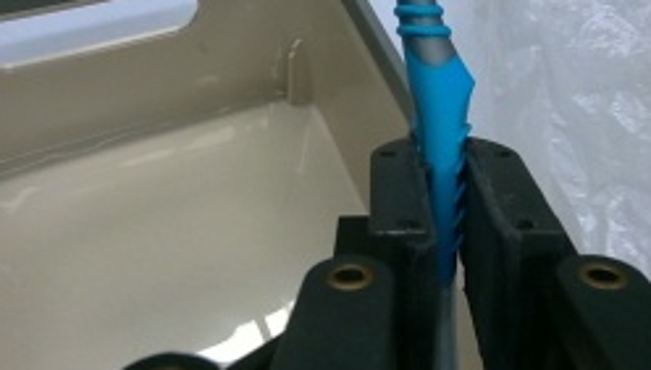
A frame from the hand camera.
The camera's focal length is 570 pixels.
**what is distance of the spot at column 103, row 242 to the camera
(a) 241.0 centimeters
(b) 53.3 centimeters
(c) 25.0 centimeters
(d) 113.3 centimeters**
(c)

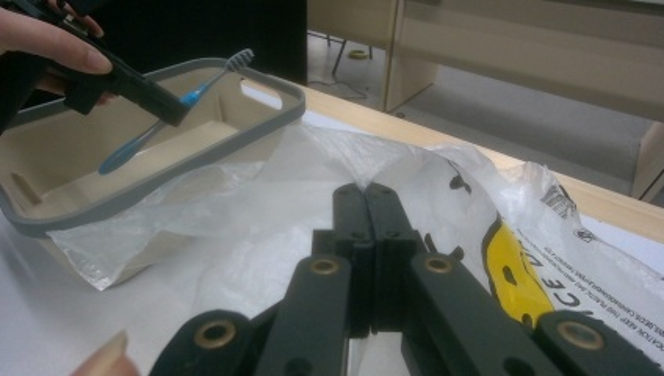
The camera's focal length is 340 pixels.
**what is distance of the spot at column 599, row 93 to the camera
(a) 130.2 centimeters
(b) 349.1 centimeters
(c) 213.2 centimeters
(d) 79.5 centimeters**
(a)

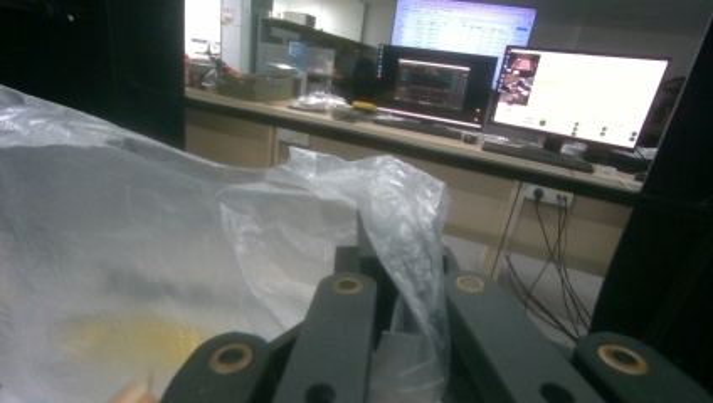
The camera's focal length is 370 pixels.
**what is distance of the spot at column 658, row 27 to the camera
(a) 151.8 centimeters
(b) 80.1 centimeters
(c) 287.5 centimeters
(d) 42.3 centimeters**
(c)

